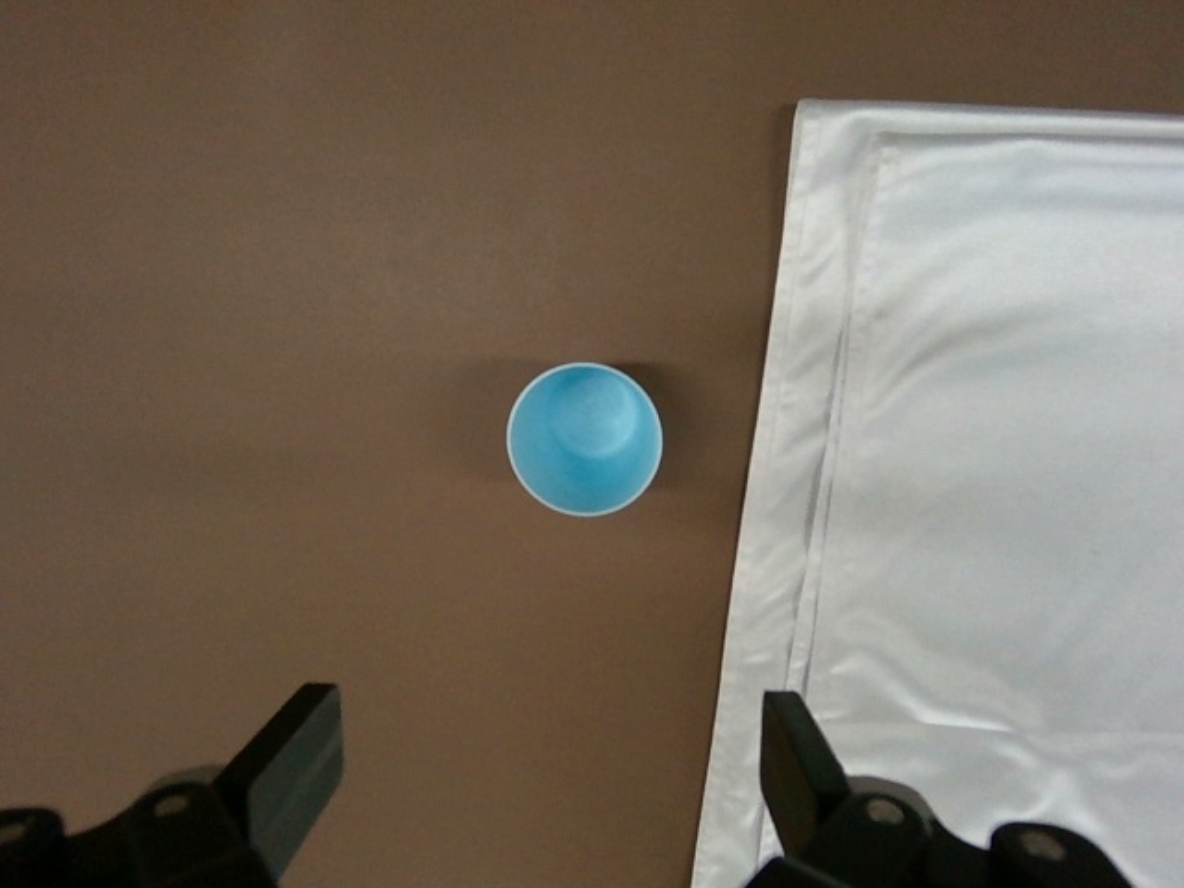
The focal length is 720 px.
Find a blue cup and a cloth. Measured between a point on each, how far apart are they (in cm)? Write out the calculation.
Blue cup: at (585, 426), depth ≈ 43.1 cm
Cloth: at (959, 559), depth ≈ 43.4 cm
Difference across the image ≈ 24.1 cm
Depth difference = 43.4 - 43.1 = 0.3 cm
Total distance = √(difference across the image² + depth difference²) = √(24.1² + 0.3²) = 24.1 cm
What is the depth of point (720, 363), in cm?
42.0
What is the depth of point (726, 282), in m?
0.411
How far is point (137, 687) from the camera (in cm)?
48.5
